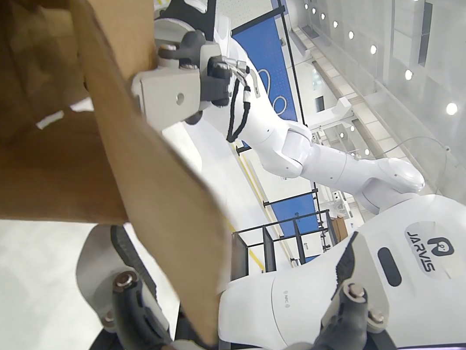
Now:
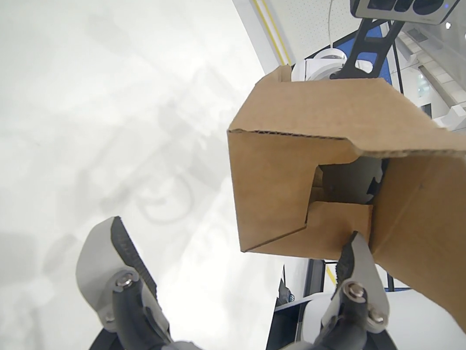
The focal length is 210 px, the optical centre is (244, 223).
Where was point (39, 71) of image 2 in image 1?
out of view
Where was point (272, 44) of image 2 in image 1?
hidden
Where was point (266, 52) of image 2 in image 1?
hidden
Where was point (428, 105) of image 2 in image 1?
[321, 98]
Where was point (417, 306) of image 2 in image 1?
[311, 279]
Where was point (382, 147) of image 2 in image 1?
moved
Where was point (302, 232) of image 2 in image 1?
moved
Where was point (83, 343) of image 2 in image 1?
out of view
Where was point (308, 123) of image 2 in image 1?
out of view
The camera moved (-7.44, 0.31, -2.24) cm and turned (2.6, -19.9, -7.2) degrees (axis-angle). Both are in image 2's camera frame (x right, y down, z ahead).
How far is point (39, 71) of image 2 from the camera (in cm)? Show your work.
Same point in image 1: out of view, so can't triangulate
Depth ≈ 16.4 cm
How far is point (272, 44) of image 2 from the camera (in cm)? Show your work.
Same point in image 1: hidden, so can't triangulate
Depth ≈ 230.9 cm
